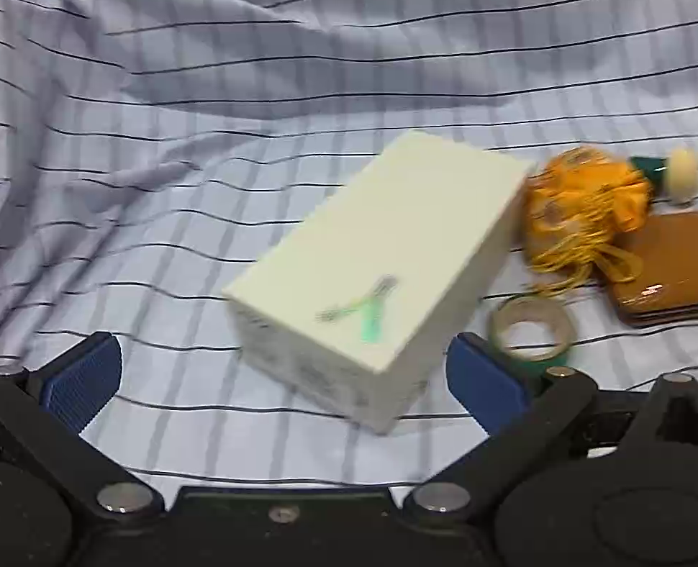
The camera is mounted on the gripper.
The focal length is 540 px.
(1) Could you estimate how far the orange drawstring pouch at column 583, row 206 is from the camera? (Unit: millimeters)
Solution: approx. 274mm
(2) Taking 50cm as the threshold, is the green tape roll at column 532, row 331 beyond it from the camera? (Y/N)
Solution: N
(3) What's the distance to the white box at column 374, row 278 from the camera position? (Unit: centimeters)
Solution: approx. 25.3cm
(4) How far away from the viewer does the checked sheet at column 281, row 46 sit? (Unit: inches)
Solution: approx. 16.5in
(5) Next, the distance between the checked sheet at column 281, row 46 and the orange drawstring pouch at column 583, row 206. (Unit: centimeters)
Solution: approx. 28.4cm
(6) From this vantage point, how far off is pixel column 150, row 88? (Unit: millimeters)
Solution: approx. 435mm
